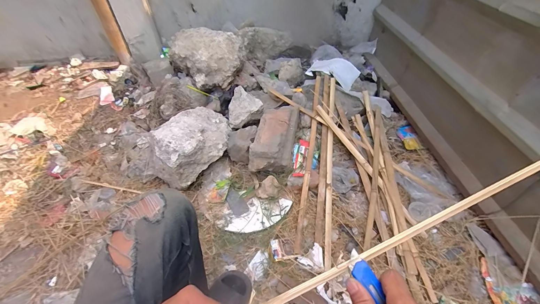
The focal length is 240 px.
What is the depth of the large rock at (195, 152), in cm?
98.1
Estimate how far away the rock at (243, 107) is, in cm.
112.5
